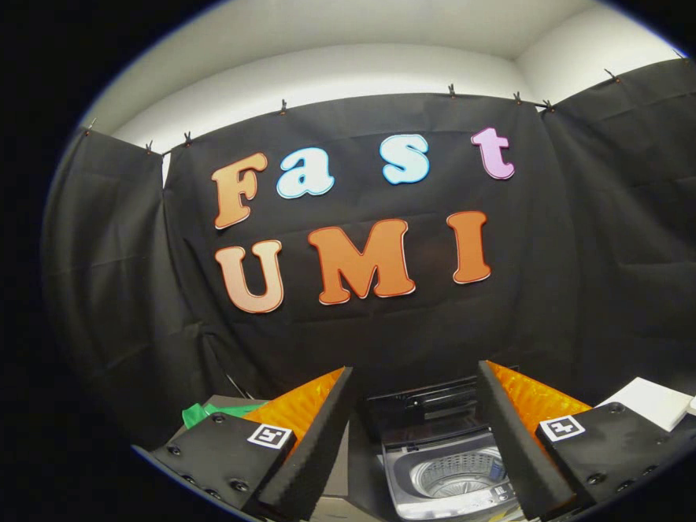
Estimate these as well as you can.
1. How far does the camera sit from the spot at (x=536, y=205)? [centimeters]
91.6
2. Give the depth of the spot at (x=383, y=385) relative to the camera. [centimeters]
103.2
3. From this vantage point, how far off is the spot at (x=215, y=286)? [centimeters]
112.5
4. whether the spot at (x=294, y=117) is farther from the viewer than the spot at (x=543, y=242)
yes
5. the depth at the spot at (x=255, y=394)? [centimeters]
118.2
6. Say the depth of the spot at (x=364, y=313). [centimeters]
102.6
